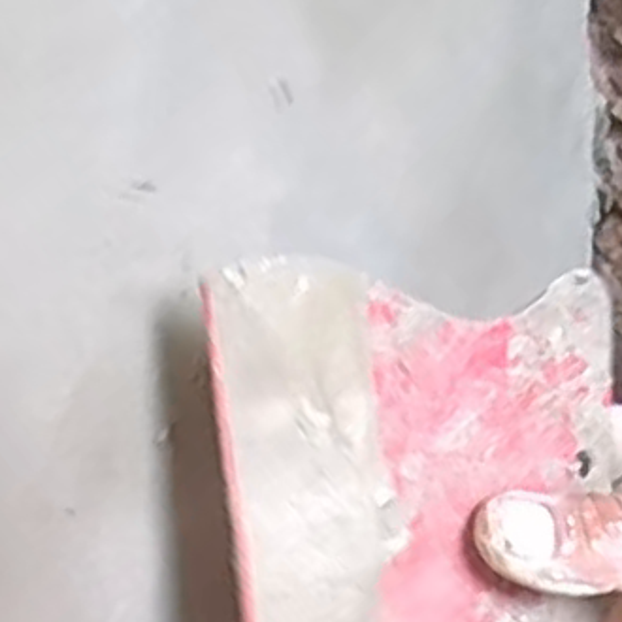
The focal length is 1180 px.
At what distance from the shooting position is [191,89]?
25.7cm

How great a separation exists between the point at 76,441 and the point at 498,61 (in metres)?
0.31

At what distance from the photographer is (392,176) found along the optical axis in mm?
385

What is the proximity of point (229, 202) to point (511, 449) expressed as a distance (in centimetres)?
8.7

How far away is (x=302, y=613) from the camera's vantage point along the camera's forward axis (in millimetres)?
249

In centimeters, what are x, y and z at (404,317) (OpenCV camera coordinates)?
(2.0, 0.1, 25.6)

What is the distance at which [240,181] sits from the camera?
0.28 meters

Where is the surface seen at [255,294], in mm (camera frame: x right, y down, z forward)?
(-11, -3, 236)

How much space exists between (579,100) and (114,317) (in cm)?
47.4

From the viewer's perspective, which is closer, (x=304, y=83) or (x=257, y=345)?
(x=257, y=345)

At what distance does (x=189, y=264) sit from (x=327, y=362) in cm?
3.7

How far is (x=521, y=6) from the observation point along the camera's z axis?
504mm

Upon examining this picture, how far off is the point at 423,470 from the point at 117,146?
96 millimetres

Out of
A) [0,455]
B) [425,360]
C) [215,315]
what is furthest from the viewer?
[425,360]

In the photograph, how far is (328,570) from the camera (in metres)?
0.25

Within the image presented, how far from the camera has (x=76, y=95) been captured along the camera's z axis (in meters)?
0.21

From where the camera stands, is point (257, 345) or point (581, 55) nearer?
point (257, 345)

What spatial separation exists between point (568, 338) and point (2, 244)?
141 millimetres

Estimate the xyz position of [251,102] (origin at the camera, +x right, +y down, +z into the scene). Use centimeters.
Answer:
(-1.3, -4.8, 28.4)

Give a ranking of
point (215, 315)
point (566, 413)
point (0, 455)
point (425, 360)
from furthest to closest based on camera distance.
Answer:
point (566, 413) > point (425, 360) > point (215, 315) > point (0, 455)

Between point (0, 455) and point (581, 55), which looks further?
point (581, 55)

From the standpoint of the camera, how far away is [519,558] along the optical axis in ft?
0.87

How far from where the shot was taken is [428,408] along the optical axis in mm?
263
